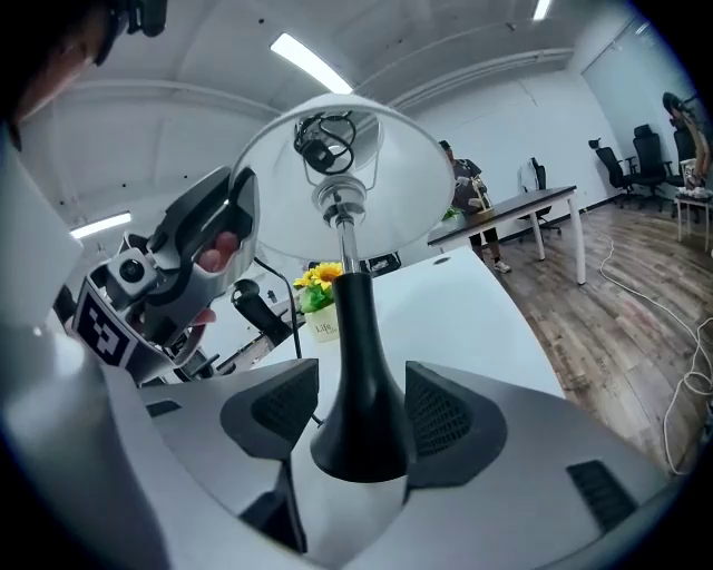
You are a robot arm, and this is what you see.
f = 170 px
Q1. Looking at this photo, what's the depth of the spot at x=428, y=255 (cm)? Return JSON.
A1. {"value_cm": 299.2}

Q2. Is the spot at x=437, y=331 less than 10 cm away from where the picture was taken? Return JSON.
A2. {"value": false}

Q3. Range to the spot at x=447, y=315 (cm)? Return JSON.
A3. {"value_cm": 27.2}

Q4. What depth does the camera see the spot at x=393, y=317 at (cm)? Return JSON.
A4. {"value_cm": 36.3}

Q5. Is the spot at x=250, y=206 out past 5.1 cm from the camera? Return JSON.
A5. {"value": true}

